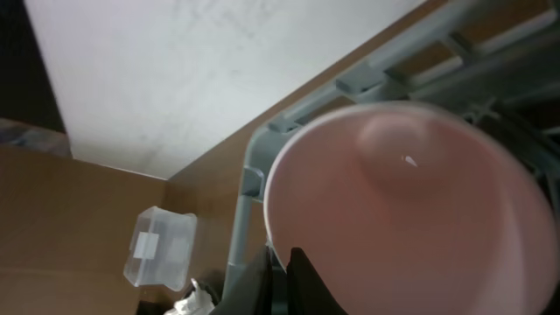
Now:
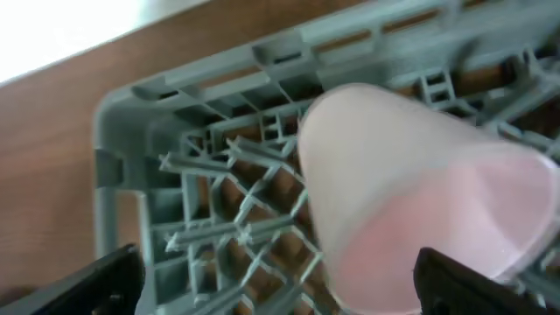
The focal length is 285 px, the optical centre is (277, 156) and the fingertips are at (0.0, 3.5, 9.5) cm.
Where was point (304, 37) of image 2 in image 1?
[370, 62]
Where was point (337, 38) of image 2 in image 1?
[404, 57]
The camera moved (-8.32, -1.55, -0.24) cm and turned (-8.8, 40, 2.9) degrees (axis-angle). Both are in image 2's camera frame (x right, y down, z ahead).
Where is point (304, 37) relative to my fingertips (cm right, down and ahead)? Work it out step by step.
Match in image 1: (370, 62)
Lens distortion: small
Corrected for the turn = (370, 62) rotated by (8.8, -40, -2.9) degrees = (154, 5)
Shift in x = 154 - 304 = -150 px
Pixels from centre = 154 - 277 = -123 px
Depth = (focal length * move right - pixels from centre * move ahead) / shift = (285 * (-8.32) - (-123) * (-0.24)) / (-150) = (-2371.2 - 29.52) / (-150) = -2400.72 / (-150) = 16.0 cm
Right of the camera = (x - centre x) * depth / focal length = (304 - 277) * 16.0 / 285 = 1.5 cm
Down from the camera = (y - centre y) * depth / focal length = (37 - 156) * 16.0 / 285 = -6.7 cm
From the fingertips = (right, down, depth) - fingertips = (1.5, -6.7, 16.0) - (0.0, 3.5, 9.5) = (1.5, -10.2, 6.5) cm
Is that point where the fingertips would close? no
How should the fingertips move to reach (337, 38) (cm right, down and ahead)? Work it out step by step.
Match in image 1: (404, 57)
Lens distortion: small
Corrected for the turn = (404, 57) rotated by (8.8, -40, -2.9) degrees = (190, 8)
Shift in x = 190 - 337 = -147 px
Pixels from centre = 190 - 277 = -87 px
Depth = (focal length * move right - pixels from centre * move ahead) / shift = (285 * (-8.32) - (-87) * (-0.24)) / (-147) = (-2371.2 - 20.88) / (-147) = -2392.08 / (-147) = 16.3 cm
Right of the camera = (x - centre x) * depth / focal length = (337 - 277) * 16.3 / 285 = 3.4 cm
Down from the camera = (y - centre y) * depth / focal length = (38 - 156) * 16.3 / 285 = -6.7 cm
From the fingertips = (right, down, depth) - fingertips = (3.4, -6.7, 16.3) - (0.0, 3.5, 9.5) = (3.4, -10.2, 6.8) cm
Is that point where the fingertips would close? no
